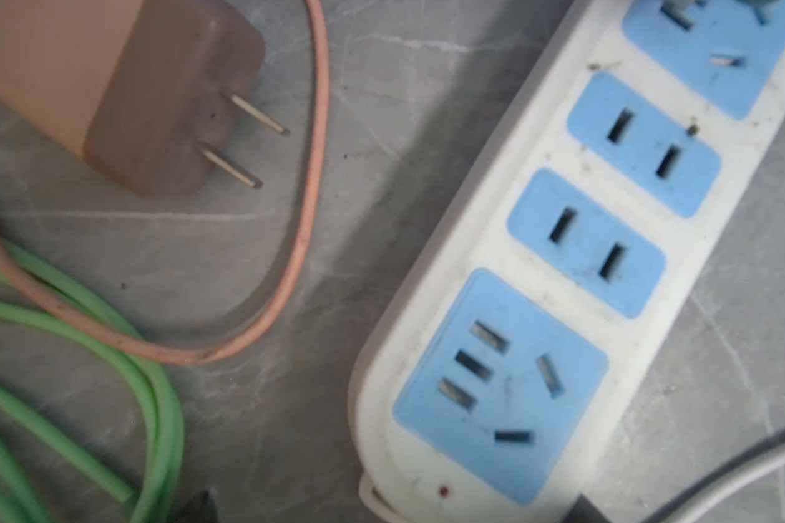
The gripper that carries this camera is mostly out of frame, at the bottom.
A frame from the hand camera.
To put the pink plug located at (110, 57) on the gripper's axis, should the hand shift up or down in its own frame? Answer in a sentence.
To aim directly at the pink plug located at (110, 57), the end effector must shift, in its own frame, up.
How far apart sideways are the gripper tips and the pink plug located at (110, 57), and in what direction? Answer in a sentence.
The off-center distance of the pink plug located at (110, 57) from the gripper centerline is 5.4 cm left.
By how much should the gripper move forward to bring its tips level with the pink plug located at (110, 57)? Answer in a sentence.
The pink plug located at (110, 57) lies ahead of the gripper tips, along the gripper axis, by 2.7 cm.
